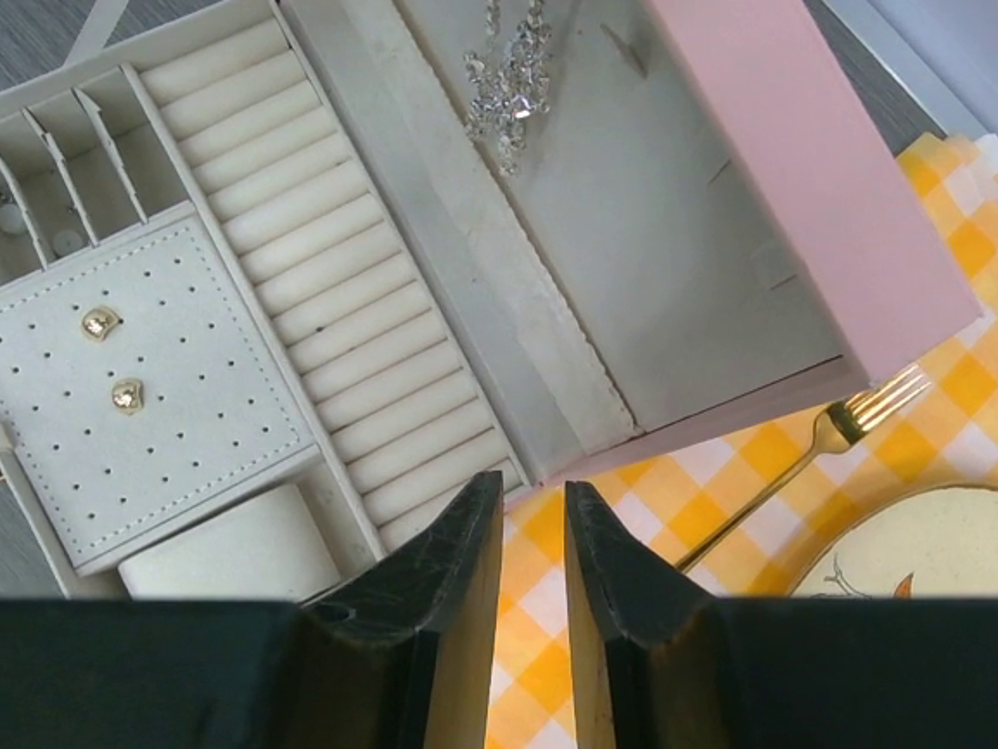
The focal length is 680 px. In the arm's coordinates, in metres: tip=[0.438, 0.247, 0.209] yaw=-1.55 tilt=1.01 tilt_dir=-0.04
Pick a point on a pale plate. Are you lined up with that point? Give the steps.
Pale plate: at (960, 540)
Going straight down, the gripper lands at: (504, 500)
Gap right in the image ≈ 0.232 m
Gap up in the image ≈ -0.018 m
Image right, in the arm's axes = (cos(yaw), sin(yaw)) = (cos(-1.55), sin(-1.55)) = (0.021, -1.000)
Image up, in the arm's axes = (-sin(yaw), cos(yaw)) = (1.000, 0.021)
Move = gap right × image right + gap up × image up = 0.232 × (0.021, -1.000) + (-0.018) × (1.000, 0.021) = (-0.013, -0.232) m
Goal = tip + move = (0.438, 0.247) + (-0.013, -0.232) = (0.425, 0.015) m
Distance to move = √((-0.013)² + (-0.232)²) = 0.232 m
Lined up (within 0.02 m)? 0.232 ≥ 0.02, so no
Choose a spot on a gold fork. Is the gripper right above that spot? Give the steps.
Gold fork: at (844, 422)
Going straight down, the gripper lands at: (504, 500)
Gap right in the image ≈ 0.176 m
Gap up in the image ≈ 0.041 m
Image right, in the arm's axes = (cos(yaw), sin(yaw)) = (cos(-1.55), sin(-1.55)) = (0.021, -1.000)
Image up, in the arm's axes = (-sin(yaw), cos(yaw)) = (1.000, 0.021)
Move = gap right × image right + gap up × image up = 0.176 × (0.021, -1.000) + 0.041 × (1.000, 0.021) = (0.045, -0.175) m
Goal = tip + move = (0.438, 0.247) + (0.045, -0.175) = (0.483, 0.072) m
Distance to move = √(0.045² + (-0.175)²) = 0.181 m
Lined up (within 0.02 m)? 0.181 ≥ 0.02, so no
